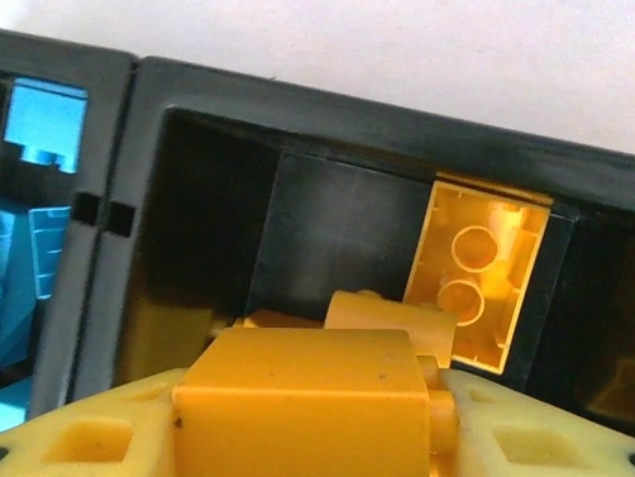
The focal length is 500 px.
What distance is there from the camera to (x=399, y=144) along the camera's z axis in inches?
3.61

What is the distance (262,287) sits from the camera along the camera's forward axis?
0.177m

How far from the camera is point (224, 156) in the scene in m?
0.131

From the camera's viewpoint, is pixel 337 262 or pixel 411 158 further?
pixel 337 262

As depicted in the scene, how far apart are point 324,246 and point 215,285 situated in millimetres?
41

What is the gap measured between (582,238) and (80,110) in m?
0.161

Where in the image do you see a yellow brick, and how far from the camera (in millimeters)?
(300, 402), 72 millimeters

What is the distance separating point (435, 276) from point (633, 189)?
7.3 cm

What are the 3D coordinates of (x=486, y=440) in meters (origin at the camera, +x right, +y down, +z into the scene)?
(0.023, 0.028, 0.069)

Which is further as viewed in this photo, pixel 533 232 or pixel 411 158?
pixel 533 232

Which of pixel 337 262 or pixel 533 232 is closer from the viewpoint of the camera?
pixel 533 232

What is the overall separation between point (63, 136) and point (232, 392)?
12.4 cm

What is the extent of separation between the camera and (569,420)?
7.3 cm

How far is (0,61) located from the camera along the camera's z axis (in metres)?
0.110

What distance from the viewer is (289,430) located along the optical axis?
7.3cm

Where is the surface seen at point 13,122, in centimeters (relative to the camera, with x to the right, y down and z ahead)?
(-10.2, -3.9, 16.3)

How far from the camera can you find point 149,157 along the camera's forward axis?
0.336 ft

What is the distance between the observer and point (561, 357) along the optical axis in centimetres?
14.1

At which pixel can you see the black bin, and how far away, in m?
(325, 105), 0.094 m
